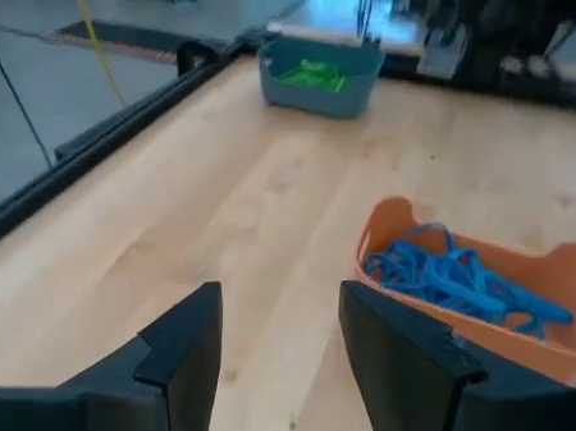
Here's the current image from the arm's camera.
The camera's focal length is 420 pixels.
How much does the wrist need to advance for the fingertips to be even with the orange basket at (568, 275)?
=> 16.3 cm
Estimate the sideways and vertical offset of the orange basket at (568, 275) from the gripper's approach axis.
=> right by 21.7 cm, then down by 6.9 cm
